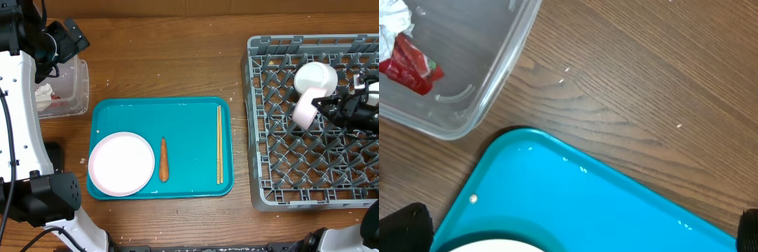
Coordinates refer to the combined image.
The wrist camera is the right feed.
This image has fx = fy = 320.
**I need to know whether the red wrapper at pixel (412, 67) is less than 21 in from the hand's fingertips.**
Yep.

